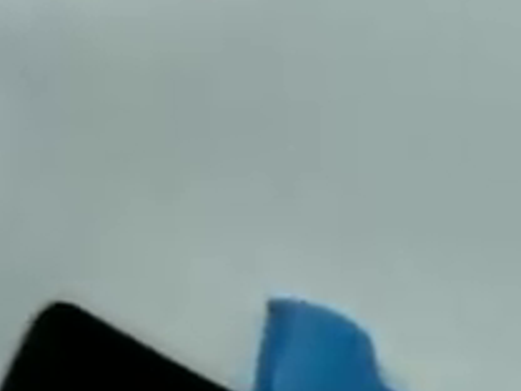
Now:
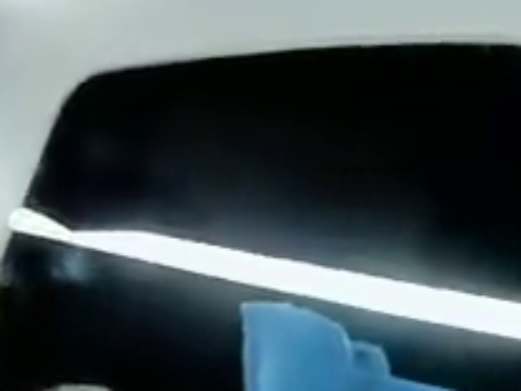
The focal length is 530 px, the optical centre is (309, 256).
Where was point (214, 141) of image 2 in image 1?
out of view
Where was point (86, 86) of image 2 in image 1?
[66, 316]
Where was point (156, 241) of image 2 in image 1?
out of view
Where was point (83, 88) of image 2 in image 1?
[62, 317]
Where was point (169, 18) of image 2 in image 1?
[198, 254]
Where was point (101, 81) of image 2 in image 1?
[88, 325]
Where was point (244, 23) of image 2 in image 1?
hidden
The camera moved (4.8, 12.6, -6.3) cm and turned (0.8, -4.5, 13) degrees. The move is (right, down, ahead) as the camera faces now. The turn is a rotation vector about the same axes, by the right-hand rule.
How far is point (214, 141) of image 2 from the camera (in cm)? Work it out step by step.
Same point in image 1: out of view, so can't triangulate
Depth by eye ≈ 18.9 cm
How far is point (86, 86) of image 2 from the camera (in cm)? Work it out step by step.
Same point in image 1: (66, 316)
Lens distortion: too large to triangulate
Depth by eye ≈ 24.0 cm
